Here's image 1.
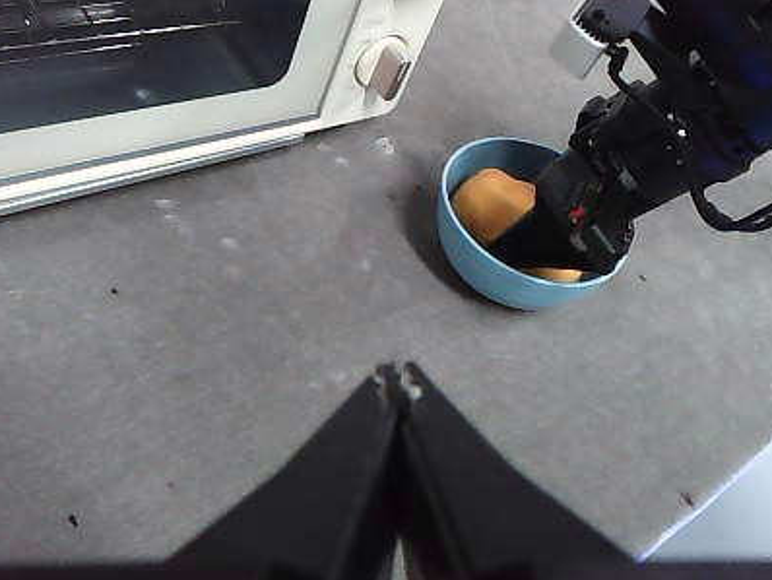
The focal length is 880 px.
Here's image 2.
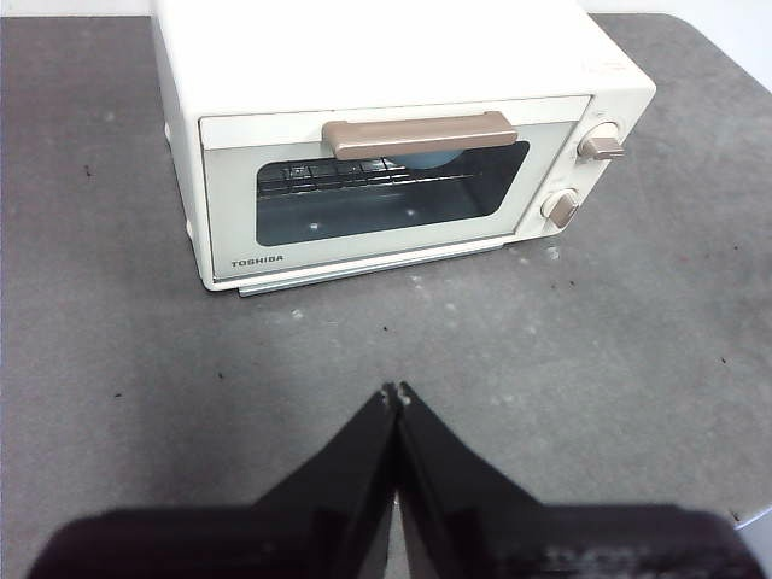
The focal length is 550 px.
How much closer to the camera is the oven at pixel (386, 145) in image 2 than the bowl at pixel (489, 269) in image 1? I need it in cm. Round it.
16 cm
